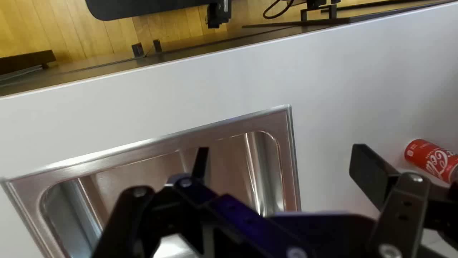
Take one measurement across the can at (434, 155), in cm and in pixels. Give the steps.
Real size ≈ 5.6 cm
Endpoints: (426, 171), (439, 146)
Apparent size = √((439 - 426)² + (171 - 146)²) = 28 px
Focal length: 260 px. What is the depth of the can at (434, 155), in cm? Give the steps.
Depth = focal length × real size / apparent size = 260 × 5.6 / 28 = 52.0 cm
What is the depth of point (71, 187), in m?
0.487
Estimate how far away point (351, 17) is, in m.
0.468
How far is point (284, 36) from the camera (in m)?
0.448
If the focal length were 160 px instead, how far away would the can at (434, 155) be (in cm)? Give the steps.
Depth = focal length × real size / apparent size = 160 × 5.6 / 28 = 32.0 cm
